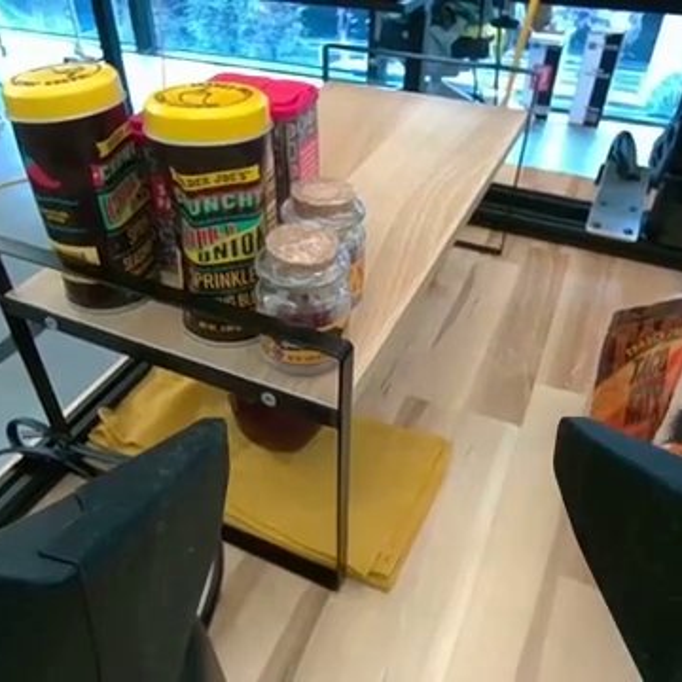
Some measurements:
[request] If every pixel's x is replaced by image width minus x, does the orange foil packet at pixel (654, 332) then sit to the right or left of the cork-topped jar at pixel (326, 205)?
[reply] Left
[request] Interpolating halfway from the orange foil packet at pixel (654, 332) toward the cork-topped jar, is the new point to the left or right of where you started?
[reply] Left
[request] Sweeping upward from the bottom border of the picture, would the cork-topped jar be reached before the orange foil packet at pixel (654, 332)?
[reply] No
